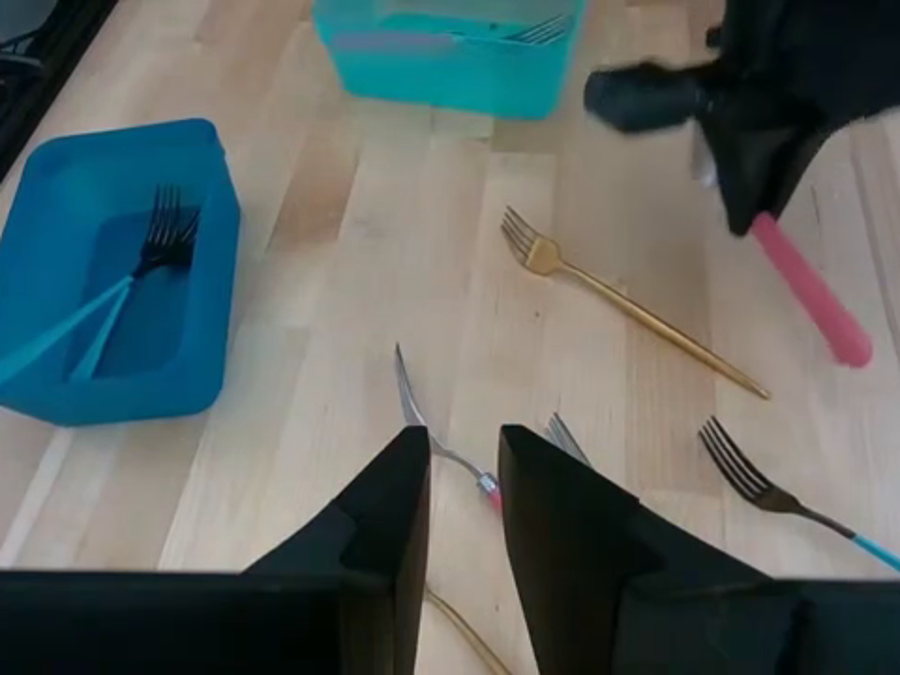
(1) Tearing strips off a print of this image starting at its bottom, which of the gold fork near (539,254) or the teal-handled fork near (750,484) is torn away first?
Solution: the teal-handled fork
(2) Suppose the image is cut in two down the middle and only the left piece is saved. Is the blue bin near (92,177) in the saved piece?
Solution: yes
(3) Of right or left, which half of the picture lacks the teal-handled fork near (750,484)?
Solution: left
(4) If this photo were flipped upside down, would the gold fork near (539,254) appear above the teal-handled fork near (750,484)?
Solution: no
